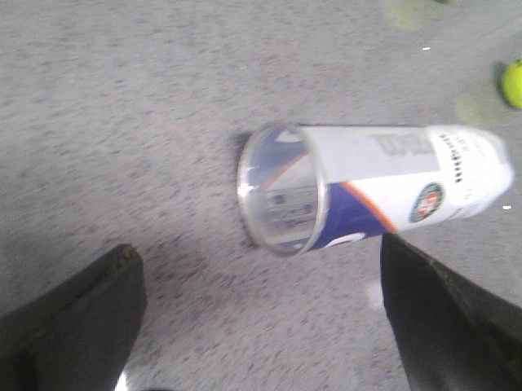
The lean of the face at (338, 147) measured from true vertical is 76°.
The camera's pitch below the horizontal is 56°.
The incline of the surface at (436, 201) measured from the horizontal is 28°.
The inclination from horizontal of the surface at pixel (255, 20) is 0°.
